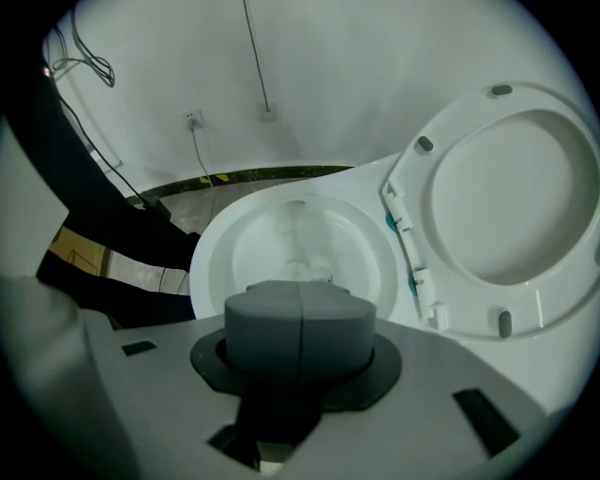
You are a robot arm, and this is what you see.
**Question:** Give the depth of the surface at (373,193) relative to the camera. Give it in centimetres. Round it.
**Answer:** 32

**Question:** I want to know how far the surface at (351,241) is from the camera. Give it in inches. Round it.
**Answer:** 15

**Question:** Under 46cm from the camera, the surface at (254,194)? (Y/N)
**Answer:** Y

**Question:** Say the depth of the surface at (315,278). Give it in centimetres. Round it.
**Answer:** 49

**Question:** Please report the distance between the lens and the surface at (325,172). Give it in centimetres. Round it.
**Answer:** 89

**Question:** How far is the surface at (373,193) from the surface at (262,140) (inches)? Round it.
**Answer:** 24

